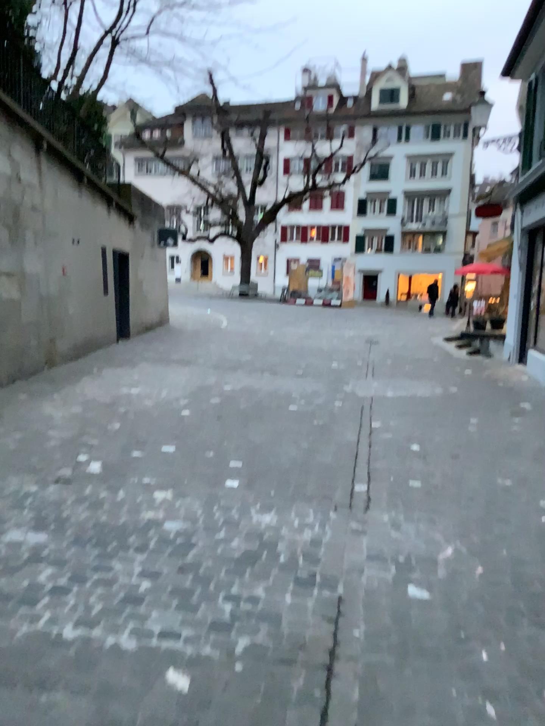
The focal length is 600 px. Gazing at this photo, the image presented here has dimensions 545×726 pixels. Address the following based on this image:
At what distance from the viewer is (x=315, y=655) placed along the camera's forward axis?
216cm

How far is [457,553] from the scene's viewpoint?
300 cm

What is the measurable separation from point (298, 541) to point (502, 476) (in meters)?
1.83

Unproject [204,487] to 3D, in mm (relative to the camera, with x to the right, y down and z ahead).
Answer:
(-430, 853, 3855)

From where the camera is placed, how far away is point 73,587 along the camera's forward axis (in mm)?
2541

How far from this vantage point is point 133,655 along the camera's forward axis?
2.09 meters

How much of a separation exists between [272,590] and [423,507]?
4.61 feet

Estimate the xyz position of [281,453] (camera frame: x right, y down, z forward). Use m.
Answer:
(0.08, 0.77, 4.71)

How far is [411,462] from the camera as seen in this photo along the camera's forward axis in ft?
15.1

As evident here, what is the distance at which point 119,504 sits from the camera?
11.4 feet

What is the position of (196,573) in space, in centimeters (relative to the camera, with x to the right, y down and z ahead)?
(-34, 99, 271)

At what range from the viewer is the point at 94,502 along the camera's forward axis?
3494 mm

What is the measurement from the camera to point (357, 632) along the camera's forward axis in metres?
2.31

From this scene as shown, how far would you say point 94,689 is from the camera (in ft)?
6.27

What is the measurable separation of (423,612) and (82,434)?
10.8 feet

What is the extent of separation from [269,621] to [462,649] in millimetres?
726
